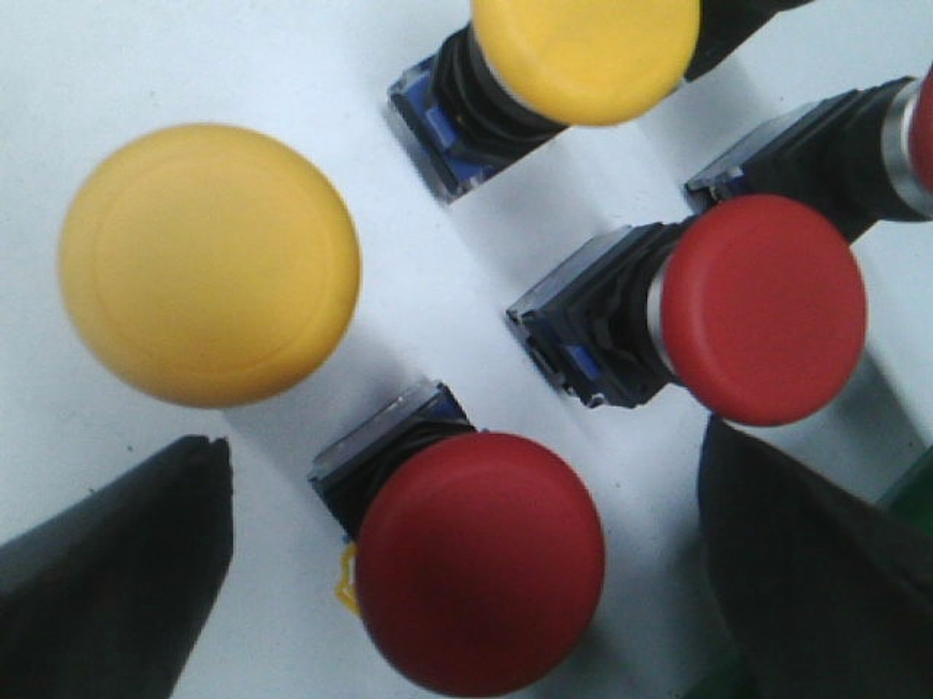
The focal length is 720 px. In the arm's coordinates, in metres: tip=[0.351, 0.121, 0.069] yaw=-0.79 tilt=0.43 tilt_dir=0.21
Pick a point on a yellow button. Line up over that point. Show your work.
Yellow button: at (209, 255)
Going straight down, the gripper lands at: (465, 524)
Error right in the image ≈ -0.040 m
Error up in the image ≈ 0.041 m
Image right, in the arm's axes = (cos(yaw), sin(yaw)) = (cos(-0.79), sin(-0.79)) = (0.704, -0.710)
Image up, in the arm's axes = (-sin(yaw), cos(yaw)) = (0.710, 0.704)
Move = error right * image right + error up * image up = -0.040 * (0.704, -0.710) + 0.041 * (0.710, 0.704) = (0.001, 0.057) m
Goal = tip + move = (0.351, 0.121) + (0.001, 0.057) = (0.352, 0.178) m
Distance to move = sqrt(0.001^2 + 0.057^2) = 0.057 m
Lined up already (within 0.02 m)? 0.057 >= 0.02, so no
